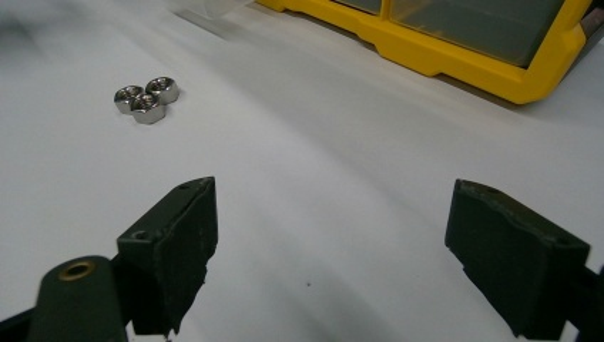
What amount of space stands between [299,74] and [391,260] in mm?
171

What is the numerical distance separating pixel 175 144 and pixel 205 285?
0.107 m

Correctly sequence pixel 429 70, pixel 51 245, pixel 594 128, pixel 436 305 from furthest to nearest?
pixel 429 70
pixel 594 128
pixel 51 245
pixel 436 305

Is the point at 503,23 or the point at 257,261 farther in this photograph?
the point at 503,23

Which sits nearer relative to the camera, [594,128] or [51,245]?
[51,245]

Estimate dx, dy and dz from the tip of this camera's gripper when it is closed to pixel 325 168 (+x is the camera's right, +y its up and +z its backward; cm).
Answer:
(0.6, 0.8, -7.6)

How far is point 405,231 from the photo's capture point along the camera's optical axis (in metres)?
0.157

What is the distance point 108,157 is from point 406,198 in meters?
0.195

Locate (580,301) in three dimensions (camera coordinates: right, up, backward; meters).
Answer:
(0.057, -0.027, -0.063)

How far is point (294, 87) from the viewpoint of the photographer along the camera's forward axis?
9.70 inches

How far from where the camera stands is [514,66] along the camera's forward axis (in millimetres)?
206

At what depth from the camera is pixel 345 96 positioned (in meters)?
0.234

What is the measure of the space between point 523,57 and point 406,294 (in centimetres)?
17.4

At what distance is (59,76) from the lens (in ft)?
0.944

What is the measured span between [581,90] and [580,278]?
226mm

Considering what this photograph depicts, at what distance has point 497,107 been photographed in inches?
8.43

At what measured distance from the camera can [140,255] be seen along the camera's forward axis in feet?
0.207

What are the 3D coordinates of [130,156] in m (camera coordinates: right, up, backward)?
(-0.116, 0.010, -0.209)

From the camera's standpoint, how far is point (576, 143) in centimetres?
18.8

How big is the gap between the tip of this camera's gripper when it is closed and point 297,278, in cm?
5.6

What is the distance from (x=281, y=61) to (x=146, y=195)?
161mm

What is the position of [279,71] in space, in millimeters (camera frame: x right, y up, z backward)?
(-18, 84, -263)

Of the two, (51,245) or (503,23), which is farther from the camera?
(503,23)

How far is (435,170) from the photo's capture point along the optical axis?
0.181m

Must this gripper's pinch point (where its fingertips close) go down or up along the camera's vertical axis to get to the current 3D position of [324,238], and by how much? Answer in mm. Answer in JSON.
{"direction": "down", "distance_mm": 28}

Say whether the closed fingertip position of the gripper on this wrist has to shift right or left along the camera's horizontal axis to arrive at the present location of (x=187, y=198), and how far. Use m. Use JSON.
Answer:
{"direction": "left", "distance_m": 0.039}

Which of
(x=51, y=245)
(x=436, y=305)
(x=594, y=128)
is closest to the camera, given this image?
(x=436, y=305)
